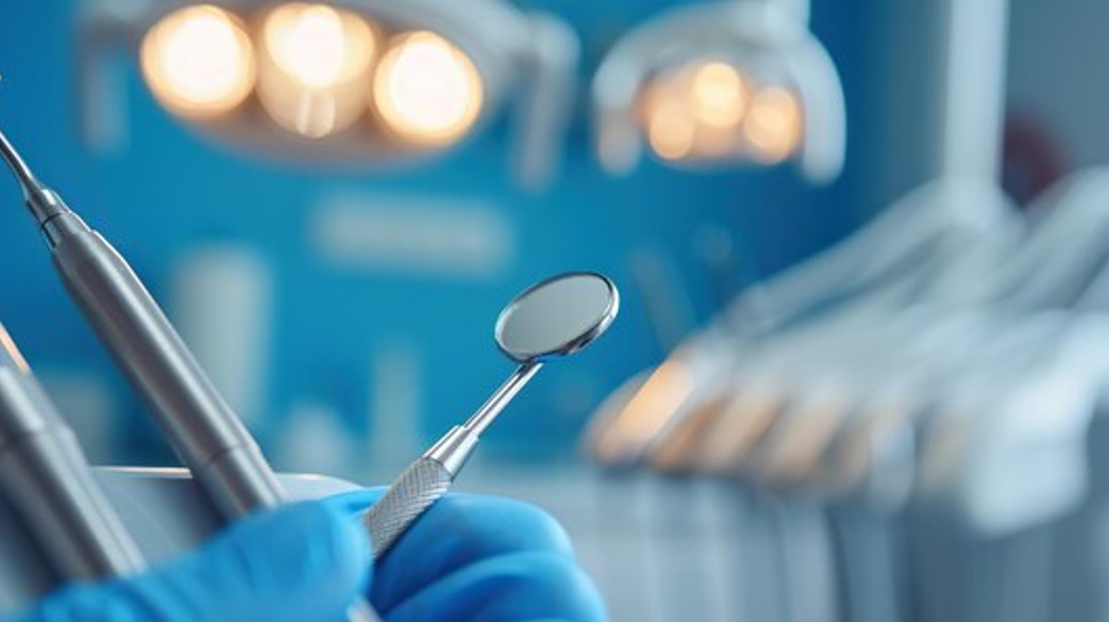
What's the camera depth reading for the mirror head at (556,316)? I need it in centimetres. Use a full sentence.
From the viewpoint of this photo, the mirror head at (556,316) is 44.5 centimeters away.
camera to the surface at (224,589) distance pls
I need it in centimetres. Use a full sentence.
Seen from the camera, the surface at (224,589) lies at a depth of 36.2 centimeters.
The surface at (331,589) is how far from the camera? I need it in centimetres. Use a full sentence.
Measured from the camera, the surface at (331,589) is 36.5 centimeters away.
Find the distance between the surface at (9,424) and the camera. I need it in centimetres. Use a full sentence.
The distance from the camera to the surface at (9,424) is 36.8 centimeters.
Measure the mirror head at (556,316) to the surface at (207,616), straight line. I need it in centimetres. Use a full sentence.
The vector from the mirror head at (556,316) to the surface at (207,616) has a length of 10.6 centimeters.
